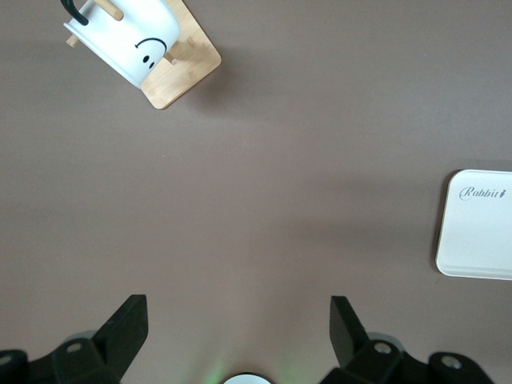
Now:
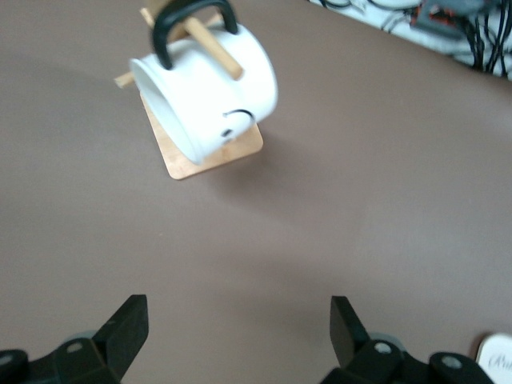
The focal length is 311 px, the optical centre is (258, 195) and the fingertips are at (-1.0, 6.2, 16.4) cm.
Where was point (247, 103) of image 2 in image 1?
[150, 31]
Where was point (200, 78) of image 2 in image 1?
[107, 25]
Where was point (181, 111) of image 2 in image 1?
[110, 53]
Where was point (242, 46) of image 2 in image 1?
out of view
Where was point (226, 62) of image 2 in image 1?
[108, 10]
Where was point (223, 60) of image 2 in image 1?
[106, 8]
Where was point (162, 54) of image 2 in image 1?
[75, 15]
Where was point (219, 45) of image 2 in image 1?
out of view
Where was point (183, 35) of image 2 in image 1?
out of view
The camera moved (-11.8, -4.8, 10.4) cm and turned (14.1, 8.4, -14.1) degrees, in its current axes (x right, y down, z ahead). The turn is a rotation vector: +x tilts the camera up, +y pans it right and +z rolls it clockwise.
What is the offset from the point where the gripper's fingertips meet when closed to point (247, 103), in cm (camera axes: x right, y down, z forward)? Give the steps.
Match in image 1: (150, 31)
Lens distortion: small
Without the rotation = (150, 31) rotated by (-14.1, -8.4, 14.1) degrees = (143, 88)
Shift in x = 143 − 247 = -104 px
Pixels from centre = 143 − 258 = -115 px
Depth = (focal length × move right − pixels from centre × move ahead) ÷ shift = (311 × (-11.8) − (-115) × 10.4) ÷ (-104) = (-3669.8 − (-1196)) ÷ (-104) = -2473.8 ÷ (-104) = 23.8 cm
Right of the camera = (x − centre x) × depth ÷ focal length = (247 − 258) × 23.8 ÷ 311 = -0.8 cm
Down from the camera = (y − centre y) × depth ÷ focal length = (103 − 195) × 23.8 ÷ 311 = -7.0 cm
From the fingertips = (right, down, depth) − fingertips = (-0.8, -7.0, 23.8) − (-1.0, 6.2, 16.4) = (0.2, -13.2, 7.4) cm
Would closing now pinch that exact spot? no
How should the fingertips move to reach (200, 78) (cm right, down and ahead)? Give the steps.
Match in image 1: (107, 25)
Lens distortion: small
Without the rotation = (107, 25) rotated by (-14.1, -8.4, 14.1) degrees = (104, 71)
Shift in x = 104 − 200 = -96 px
Pixels from centre = 104 − 258 = -154 px
Depth = (focal length × move right − pixels from centre × move ahead) ÷ shift = (311 × (-11.8) − (-154) × 10.4) ÷ (-96) = (-3669.8 − (-1601.6)) ÷ (-96) = -2068.2 ÷ (-96) = 21.5 cm
Right of the camera = (x − centre x) × depth ÷ focal length = (200 − 258) × 21.5 ÷ 311 = -4.0 cm
Down from the camera = (y − centre y) × depth ÷ focal length = (78 − 195) × 21.5 ÷ 311 = -8.1 cm
From the fingertips = (right, down, depth) − fingertips = (-4.0, -8.1, 21.5) − (-1.0, 6.2, 16.4) = (-3.0, -14.3, 5.1) cm
Would closing now pinch that exact spot? no
